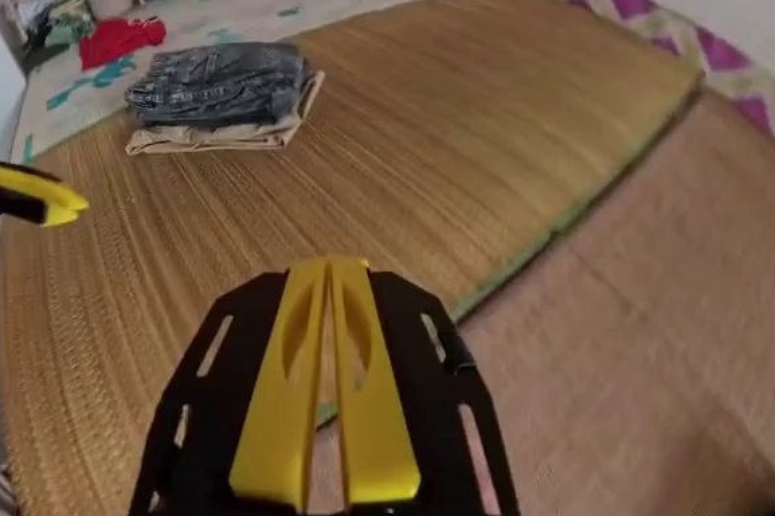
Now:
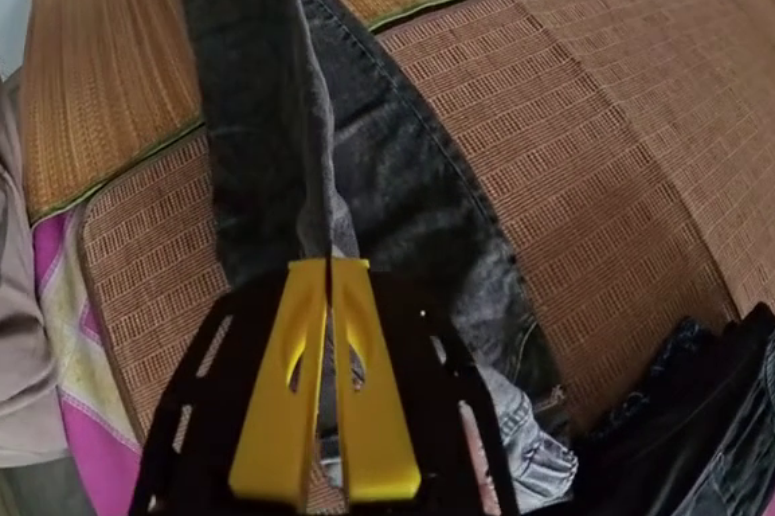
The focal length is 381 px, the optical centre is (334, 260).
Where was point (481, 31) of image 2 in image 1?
[557, 301]
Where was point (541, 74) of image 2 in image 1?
[618, 342]
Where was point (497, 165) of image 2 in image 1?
[603, 463]
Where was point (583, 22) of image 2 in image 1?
[635, 258]
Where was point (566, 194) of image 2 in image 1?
[657, 465]
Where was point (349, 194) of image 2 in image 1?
out of view
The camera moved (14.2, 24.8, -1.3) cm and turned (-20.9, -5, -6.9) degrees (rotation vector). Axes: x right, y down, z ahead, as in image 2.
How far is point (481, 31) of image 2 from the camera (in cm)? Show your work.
Match in image 1: (557, 301)
Lens distortion: too large to triangulate
Estimated depth ≈ 45.0 cm
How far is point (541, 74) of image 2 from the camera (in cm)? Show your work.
Match in image 1: (618, 342)
Lens distortion: too large to triangulate
Estimated depth ≈ 42.2 cm
